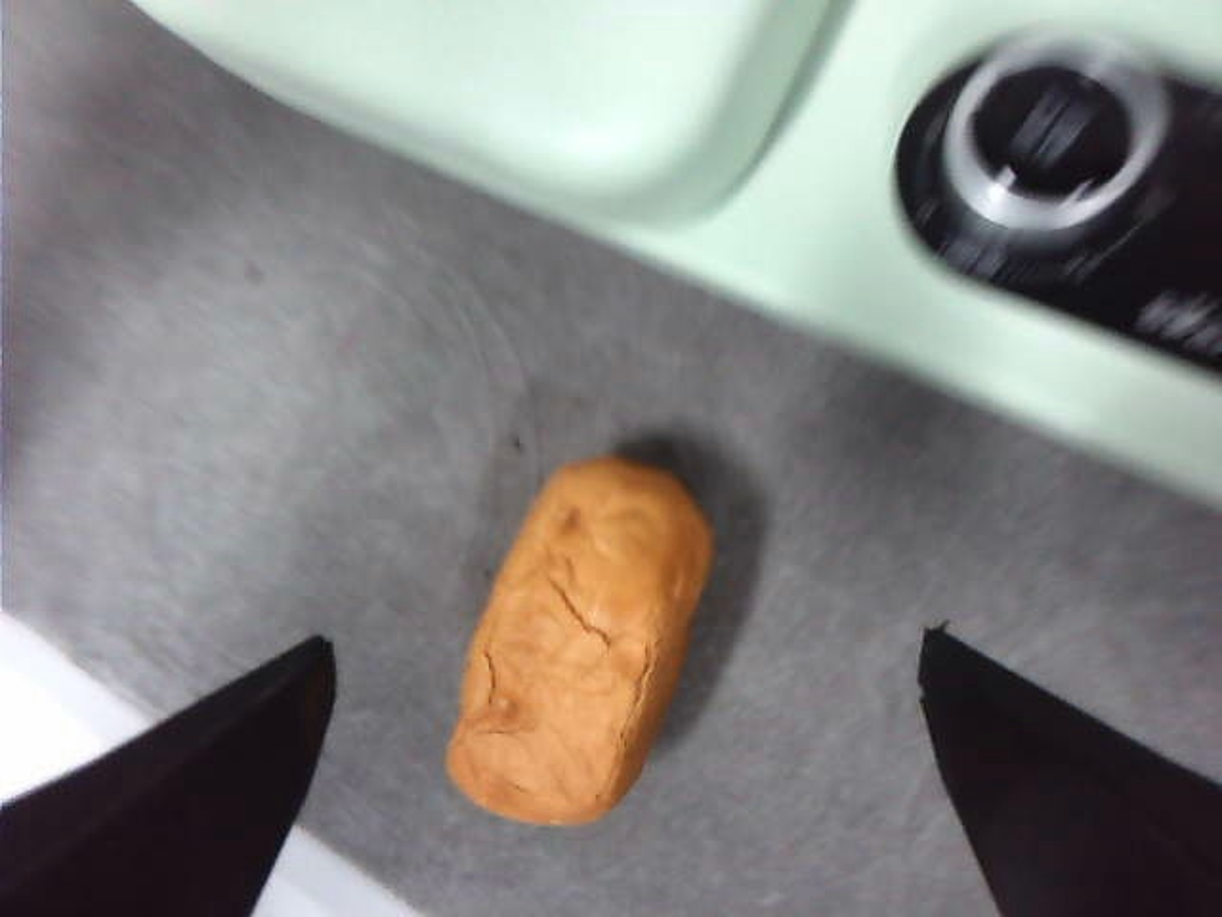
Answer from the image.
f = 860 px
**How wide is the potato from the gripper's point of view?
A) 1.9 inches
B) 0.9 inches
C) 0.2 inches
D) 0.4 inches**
A

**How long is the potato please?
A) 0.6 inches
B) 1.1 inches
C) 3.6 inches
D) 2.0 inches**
C

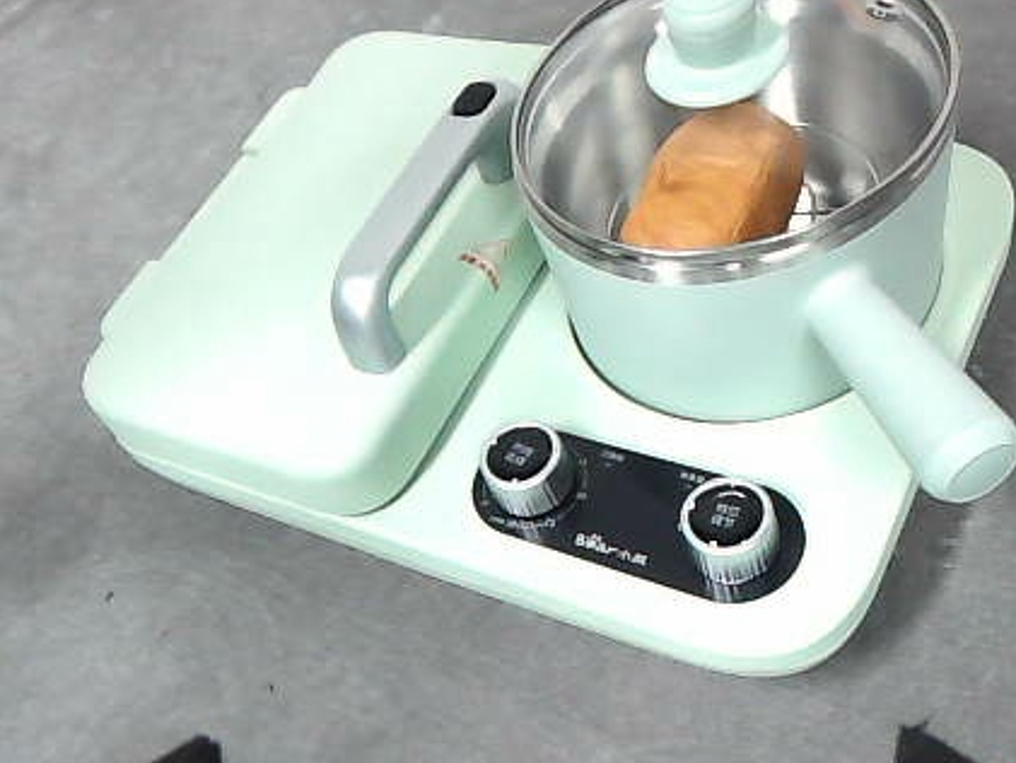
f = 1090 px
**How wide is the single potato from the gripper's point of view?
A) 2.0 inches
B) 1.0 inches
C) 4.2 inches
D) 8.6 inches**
A

